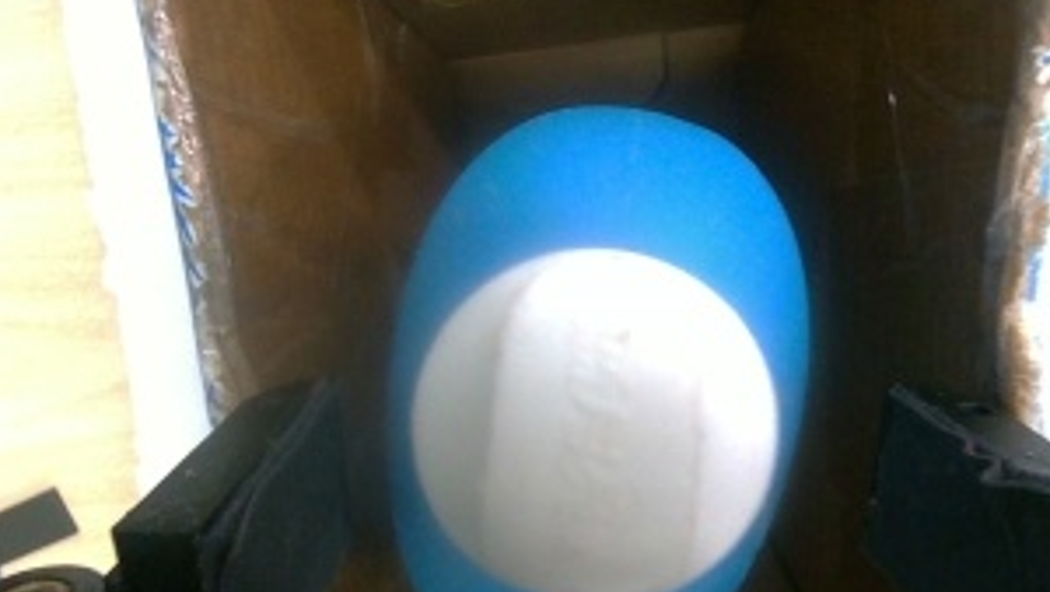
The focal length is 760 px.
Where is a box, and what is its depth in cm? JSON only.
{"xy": [348, 64], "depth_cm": 14.4}
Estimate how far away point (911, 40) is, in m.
0.11
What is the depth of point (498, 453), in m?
0.09
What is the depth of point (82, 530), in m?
0.31
